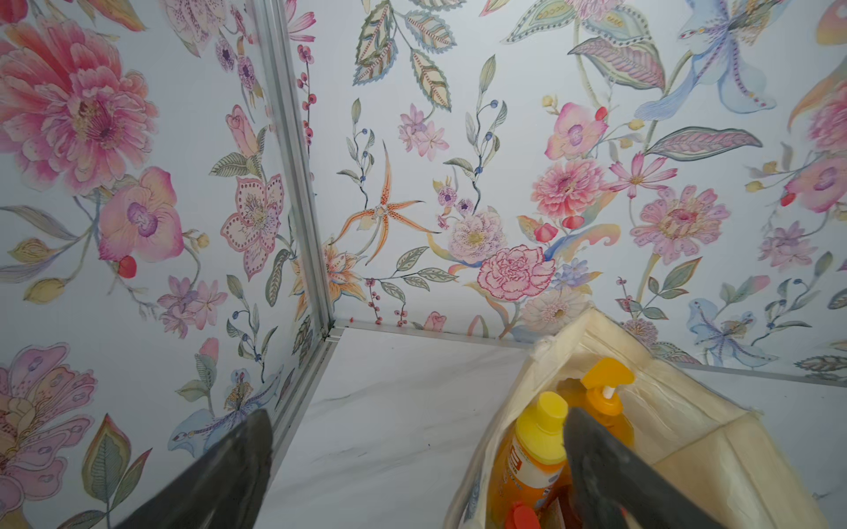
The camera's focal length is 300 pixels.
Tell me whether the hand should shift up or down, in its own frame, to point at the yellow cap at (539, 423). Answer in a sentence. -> Go down.
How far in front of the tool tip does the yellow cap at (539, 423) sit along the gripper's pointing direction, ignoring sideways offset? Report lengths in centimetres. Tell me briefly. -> The yellow cap at (539, 423): 13.1 centimetres.
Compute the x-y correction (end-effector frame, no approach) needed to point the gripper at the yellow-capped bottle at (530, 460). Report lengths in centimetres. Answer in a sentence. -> Translate 11.3 centimetres right and 22.0 centimetres down.
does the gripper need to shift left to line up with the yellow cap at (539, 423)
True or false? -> False
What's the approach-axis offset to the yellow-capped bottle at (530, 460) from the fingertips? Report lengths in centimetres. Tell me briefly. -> Around 12.0 centimetres forward.
